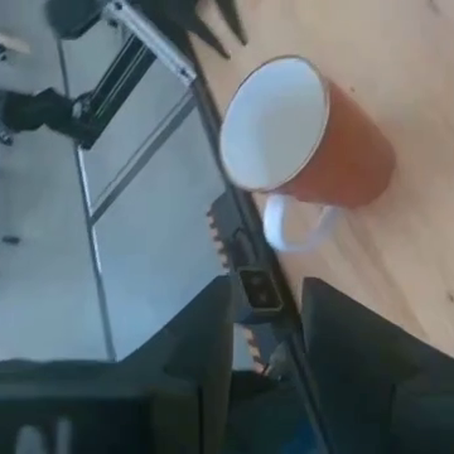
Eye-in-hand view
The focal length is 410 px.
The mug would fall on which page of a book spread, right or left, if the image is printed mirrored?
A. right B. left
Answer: B.
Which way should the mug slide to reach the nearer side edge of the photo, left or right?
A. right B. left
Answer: A.
